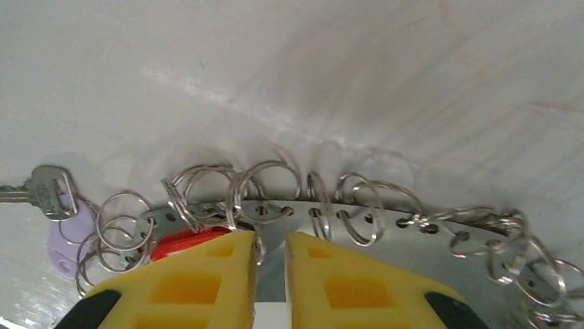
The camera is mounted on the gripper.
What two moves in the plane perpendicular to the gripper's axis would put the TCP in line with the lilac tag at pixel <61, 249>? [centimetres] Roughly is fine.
Move 10 centimetres to the left and 7 centimetres down.
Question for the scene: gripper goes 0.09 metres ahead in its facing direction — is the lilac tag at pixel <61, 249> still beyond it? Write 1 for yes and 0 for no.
0
